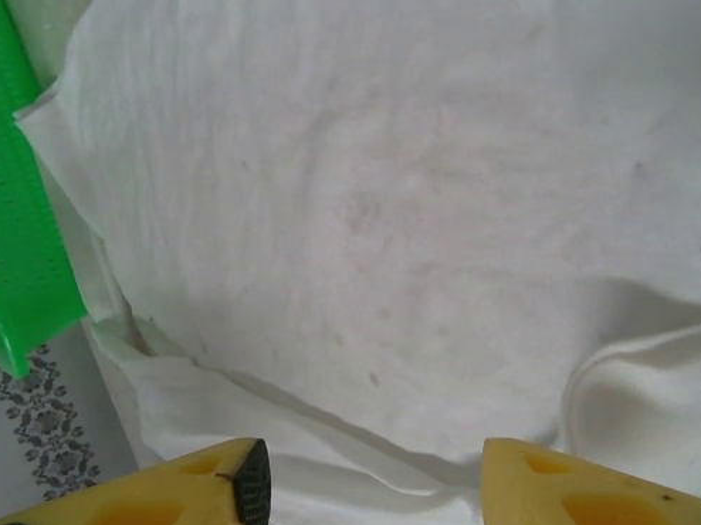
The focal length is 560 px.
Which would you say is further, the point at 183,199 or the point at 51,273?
the point at 51,273

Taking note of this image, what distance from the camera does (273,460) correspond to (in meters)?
0.371

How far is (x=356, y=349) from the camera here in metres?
0.255

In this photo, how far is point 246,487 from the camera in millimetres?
82

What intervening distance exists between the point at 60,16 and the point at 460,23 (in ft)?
1.138

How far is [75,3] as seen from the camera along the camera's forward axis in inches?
14.22

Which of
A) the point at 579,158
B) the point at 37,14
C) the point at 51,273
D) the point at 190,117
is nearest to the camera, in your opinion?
the point at 579,158

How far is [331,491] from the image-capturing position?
32.5cm

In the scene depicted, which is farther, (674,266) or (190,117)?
(190,117)

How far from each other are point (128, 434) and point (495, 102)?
27.24 inches

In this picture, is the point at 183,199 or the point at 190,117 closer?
the point at 190,117

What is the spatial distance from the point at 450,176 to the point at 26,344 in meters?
0.427

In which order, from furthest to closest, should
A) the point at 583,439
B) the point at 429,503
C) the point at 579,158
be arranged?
the point at 429,503, the point at 583,439, the point at 579,158

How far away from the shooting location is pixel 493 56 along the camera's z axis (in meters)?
0.152

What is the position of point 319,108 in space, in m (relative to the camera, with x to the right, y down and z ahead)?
(-0.012, -0.059, 0.215)

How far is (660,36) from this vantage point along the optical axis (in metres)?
0.120

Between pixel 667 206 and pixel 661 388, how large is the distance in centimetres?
5.1

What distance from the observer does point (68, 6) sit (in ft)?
1.221

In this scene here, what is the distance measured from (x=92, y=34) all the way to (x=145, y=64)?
0.071 meters

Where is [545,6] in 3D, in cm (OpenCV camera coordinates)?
(4.9, -6.4, 13.6)

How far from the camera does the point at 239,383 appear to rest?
0.375 meters

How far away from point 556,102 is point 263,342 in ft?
0.746

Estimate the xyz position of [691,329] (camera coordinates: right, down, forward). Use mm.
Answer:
(86, 17, 136)
